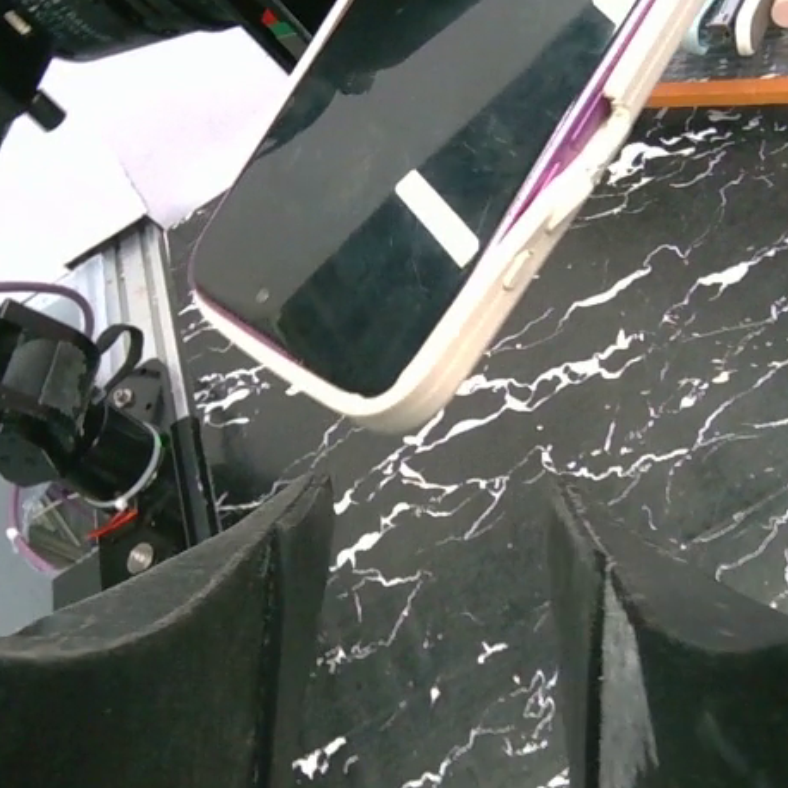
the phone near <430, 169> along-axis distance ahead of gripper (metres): 0.035
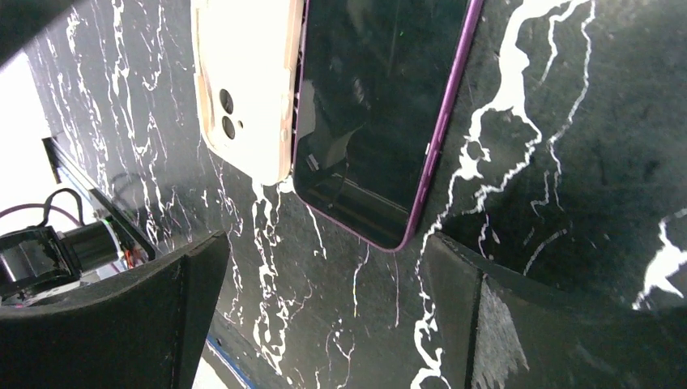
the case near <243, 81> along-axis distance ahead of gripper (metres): 0.095
